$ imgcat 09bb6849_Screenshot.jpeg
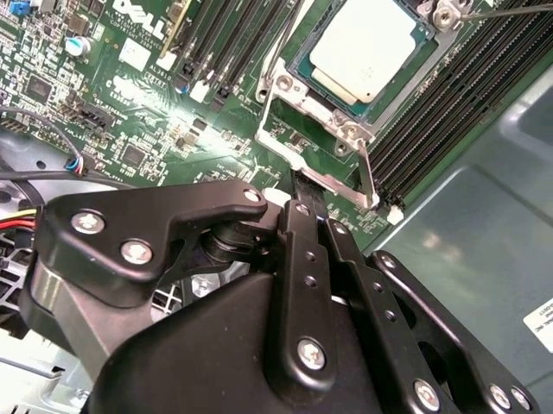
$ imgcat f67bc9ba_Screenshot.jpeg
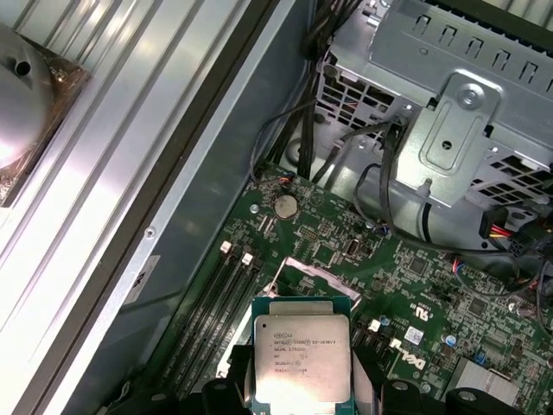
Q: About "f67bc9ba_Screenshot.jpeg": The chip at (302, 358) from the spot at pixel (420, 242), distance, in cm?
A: The estimated distance from the spot at pixel (420, 242) to the chip at (302, 358) is 17.6 cm.
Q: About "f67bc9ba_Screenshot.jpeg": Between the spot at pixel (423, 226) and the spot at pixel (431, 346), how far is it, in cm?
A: Measured in 3D, the distance from the spot at pixel (431, 346) to the spot at pixel (423, 226) is 10.0 cm.
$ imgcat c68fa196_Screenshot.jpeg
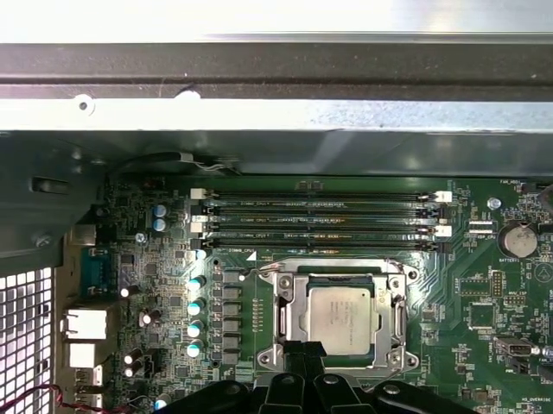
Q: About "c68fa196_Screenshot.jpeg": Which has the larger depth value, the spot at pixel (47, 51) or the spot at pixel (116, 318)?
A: Of the two, the spot at pixel (47, 51) and the spot at pixel (116, 318), the farther is the spot at pixel (116, 318).
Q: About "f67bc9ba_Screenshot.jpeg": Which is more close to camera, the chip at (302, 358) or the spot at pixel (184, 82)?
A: Of the chip at (302, 358) and the spot at pixel (184, 82), the lower depth value goes to the chip at (302, 358).
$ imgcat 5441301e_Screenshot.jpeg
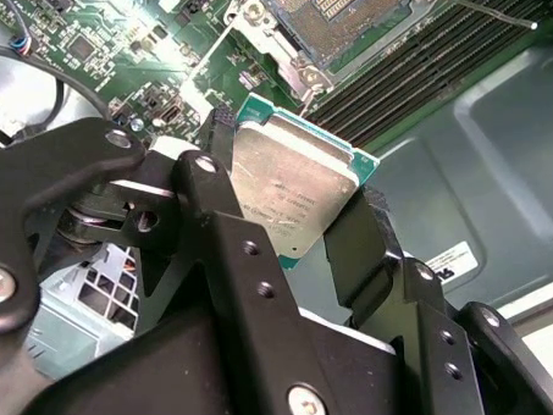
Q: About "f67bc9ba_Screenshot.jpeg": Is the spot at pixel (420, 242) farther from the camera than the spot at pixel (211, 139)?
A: Yes.
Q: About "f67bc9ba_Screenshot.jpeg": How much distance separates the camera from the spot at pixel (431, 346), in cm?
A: The depth of the spot at pixel (431, 346) is 28.2 cm.
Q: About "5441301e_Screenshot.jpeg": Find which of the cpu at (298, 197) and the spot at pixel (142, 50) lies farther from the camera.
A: Measured from the camera, the farther of the cpu at (298, 197) and the spot at pixel (142, 50) is the spot at pixel (142, 50).
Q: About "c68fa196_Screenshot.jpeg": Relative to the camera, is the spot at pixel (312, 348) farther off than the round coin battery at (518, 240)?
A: No.
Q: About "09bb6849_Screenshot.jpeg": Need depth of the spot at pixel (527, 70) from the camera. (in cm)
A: Seen from the camera, the spot at pixel (527, 70) lies at a depth of 18.3 cm.
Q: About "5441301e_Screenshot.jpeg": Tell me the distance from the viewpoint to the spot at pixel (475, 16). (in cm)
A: Seen from the camera, the spot at pixel (475, 16) lies at a depth of 25.5 cm.
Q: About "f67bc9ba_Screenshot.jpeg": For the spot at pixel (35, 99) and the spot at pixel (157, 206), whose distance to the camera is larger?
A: Of the spot at pixel (35, 99) and the spot at pixel (157, 206), the camera is farther from the spot at pixel (35, 99).
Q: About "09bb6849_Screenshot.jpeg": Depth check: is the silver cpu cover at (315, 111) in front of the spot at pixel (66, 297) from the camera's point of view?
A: No.
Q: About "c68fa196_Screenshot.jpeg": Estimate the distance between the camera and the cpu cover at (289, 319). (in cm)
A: The z-distance from the camera to the cpu cover at (289, 319) is 21.4 cm.
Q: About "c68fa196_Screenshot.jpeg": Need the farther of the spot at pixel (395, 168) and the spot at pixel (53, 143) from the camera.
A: Checking the spot at pixel (395, 168) against the spot at pixel (53, 143), the farther from the camera turns out to be the spot at pixel (395, 168).
